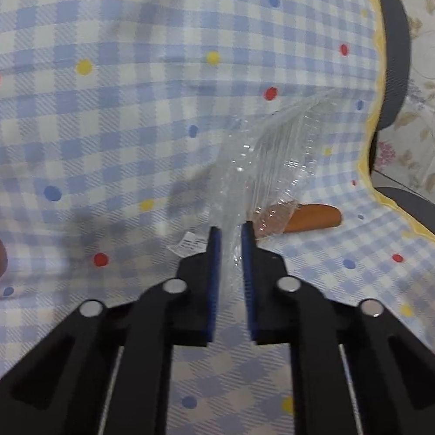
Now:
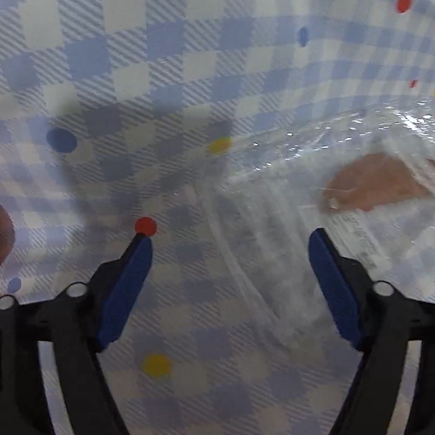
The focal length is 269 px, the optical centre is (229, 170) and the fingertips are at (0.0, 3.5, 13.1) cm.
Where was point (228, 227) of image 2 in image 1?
[155, 258]
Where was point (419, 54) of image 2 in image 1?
[300, 125]
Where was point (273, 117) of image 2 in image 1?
[181, 184]
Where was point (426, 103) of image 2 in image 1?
[318, 161]
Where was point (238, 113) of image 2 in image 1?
[155, 183]
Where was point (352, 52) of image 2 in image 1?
[233, 135]
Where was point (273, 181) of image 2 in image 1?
[188, 229]
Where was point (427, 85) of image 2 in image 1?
[315, 147]
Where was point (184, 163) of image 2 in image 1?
[124, 215]
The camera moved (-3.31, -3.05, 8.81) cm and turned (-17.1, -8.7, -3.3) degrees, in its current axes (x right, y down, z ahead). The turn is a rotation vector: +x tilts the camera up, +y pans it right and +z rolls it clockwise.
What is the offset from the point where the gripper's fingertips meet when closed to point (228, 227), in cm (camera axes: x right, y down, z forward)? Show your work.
Match in image 1: (155, 258)
Lens distortion: too large to triangulate
Depth ≈ 16.8 cm
Right of the camera = (x - centre x) × depth / focal length = (228 - 229) × 16.8 / 269 = -0.1 cm
Down from the camera = (y - centre y) × depth / focal length = (227 - 170) × 16.8 / 269 = 3.6 cm
From the fingertips = (right, down, depth) - fingertips = (-0.1, 3.6, 16.8) - (0.0, 3.5, 13.1) = (-0.1, 0.1, 3.7) cm
If I closed now, would that point be between the fingertips? no
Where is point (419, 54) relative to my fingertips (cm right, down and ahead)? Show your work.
Match in image 1: (300, 125)
Lens distortion: too large to triangulate
Depth ≈ 16.7 cm
Right of the camera ≈ 15.9 cm
Down from the camera ≈ -9.7 cm
From the fingertips = (right, down, depth) - fingertips = (15.9, -9.7, 16.7) - (0.0, 3.5, 13.1) = (15.9, -13.2, 3.6) cm
If I closed now, would that point be between the fingertips? no
